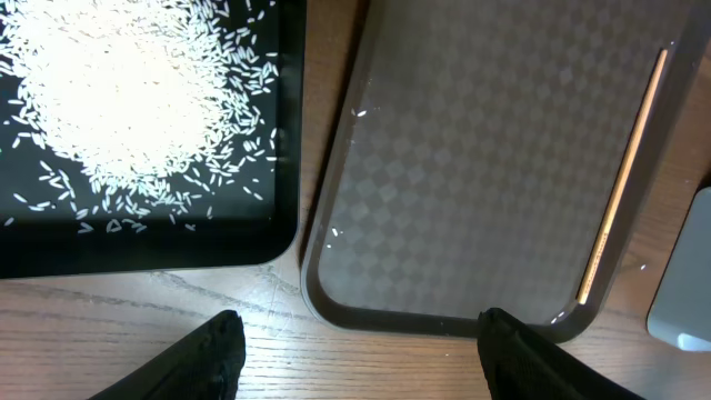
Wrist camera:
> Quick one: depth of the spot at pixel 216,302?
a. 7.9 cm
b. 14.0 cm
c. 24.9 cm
c
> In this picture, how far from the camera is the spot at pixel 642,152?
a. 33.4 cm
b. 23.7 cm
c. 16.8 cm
a
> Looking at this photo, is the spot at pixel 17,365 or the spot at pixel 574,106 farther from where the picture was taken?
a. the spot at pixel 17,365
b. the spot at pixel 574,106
b
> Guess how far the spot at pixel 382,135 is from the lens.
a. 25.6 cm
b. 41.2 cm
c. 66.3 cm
a
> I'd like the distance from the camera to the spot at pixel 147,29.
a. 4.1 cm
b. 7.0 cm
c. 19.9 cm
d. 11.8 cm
c
